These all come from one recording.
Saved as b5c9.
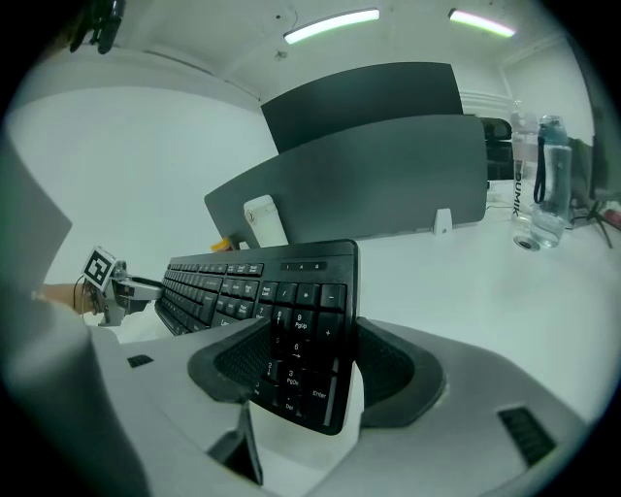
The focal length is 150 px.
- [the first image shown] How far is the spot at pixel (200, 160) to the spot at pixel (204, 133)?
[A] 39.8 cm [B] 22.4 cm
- A
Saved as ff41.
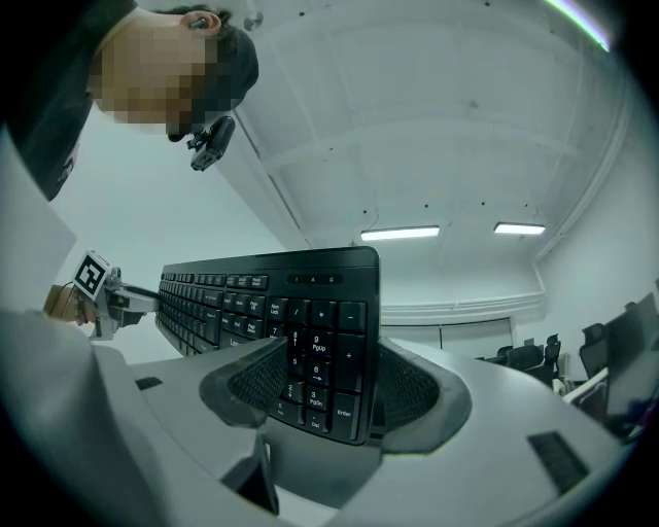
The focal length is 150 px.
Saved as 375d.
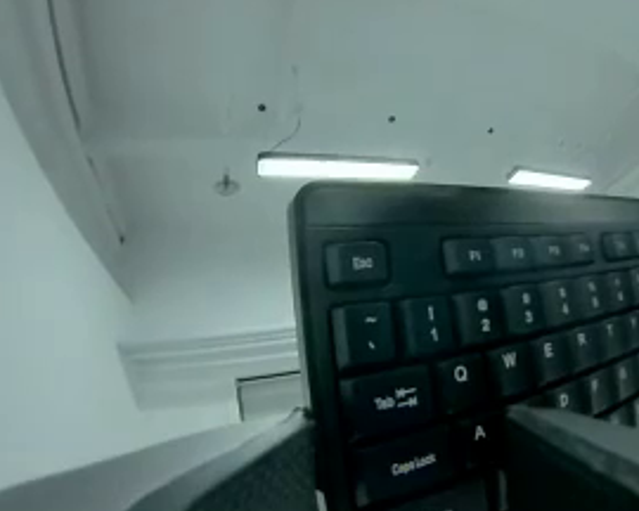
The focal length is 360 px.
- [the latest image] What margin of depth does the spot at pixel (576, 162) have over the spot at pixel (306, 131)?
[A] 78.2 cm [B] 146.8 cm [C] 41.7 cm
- A
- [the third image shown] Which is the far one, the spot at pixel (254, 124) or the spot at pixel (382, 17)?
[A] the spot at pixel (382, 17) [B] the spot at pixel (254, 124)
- B
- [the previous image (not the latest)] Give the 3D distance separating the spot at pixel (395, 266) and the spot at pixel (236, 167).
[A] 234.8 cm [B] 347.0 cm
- B
